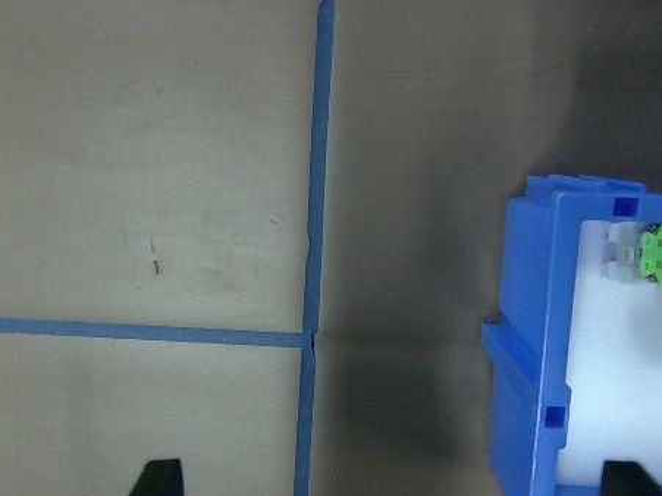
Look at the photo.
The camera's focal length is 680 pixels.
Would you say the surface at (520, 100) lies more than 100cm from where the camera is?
nope

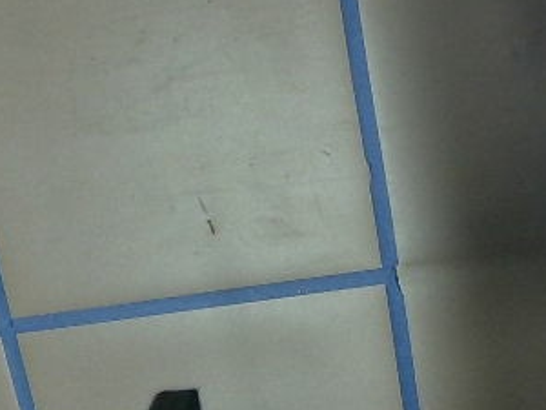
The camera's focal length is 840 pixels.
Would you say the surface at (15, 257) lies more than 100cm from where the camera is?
nope

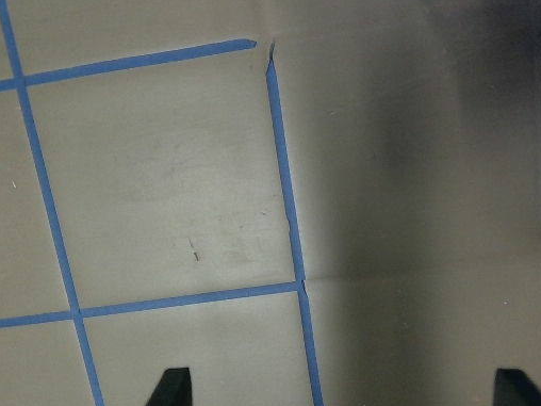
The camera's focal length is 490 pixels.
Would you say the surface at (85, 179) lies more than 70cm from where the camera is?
nope

